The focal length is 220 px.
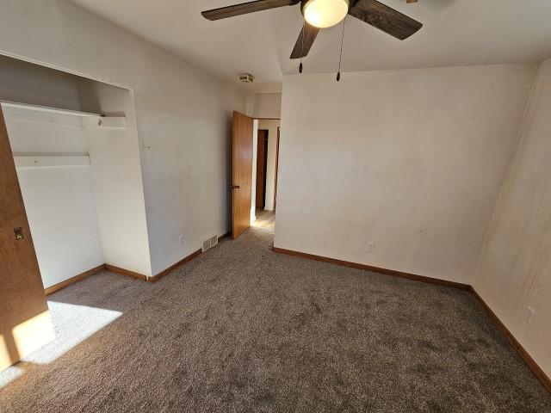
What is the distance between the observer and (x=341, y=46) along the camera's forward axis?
6.44 ft

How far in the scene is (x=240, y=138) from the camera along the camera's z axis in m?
3.54

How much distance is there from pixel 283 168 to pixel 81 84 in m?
2.36

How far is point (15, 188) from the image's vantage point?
144 centimetres

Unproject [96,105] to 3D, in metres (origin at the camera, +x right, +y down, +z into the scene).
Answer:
(-1.80, -1.02, 2.19)

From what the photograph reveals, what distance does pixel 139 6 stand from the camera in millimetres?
1527

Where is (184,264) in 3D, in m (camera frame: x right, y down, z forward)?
(-1.20, 0.77, 2.88)

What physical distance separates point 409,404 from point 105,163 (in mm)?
3302

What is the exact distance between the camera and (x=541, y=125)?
1917 mm

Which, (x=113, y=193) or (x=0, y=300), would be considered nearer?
(x=0, y=300)

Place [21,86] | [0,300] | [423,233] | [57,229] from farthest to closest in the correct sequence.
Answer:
[423,233], [57,229], [21,86], [0,300]

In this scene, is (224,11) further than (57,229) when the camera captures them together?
No

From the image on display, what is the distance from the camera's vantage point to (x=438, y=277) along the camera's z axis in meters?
2.69

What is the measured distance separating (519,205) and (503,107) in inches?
39.3

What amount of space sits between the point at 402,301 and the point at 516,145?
1.96 metres

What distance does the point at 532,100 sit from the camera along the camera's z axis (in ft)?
6.75

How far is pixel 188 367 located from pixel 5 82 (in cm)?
262

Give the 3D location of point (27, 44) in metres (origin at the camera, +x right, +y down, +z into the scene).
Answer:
(-1.55, -1.01, 1.35)

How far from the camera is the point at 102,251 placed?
266 cm

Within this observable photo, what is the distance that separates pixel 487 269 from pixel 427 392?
166cm

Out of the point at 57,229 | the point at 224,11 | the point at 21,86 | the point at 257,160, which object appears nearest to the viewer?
the point at 224,11

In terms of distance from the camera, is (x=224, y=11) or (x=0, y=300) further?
(x=0, y=300)

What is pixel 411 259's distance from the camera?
2.76m
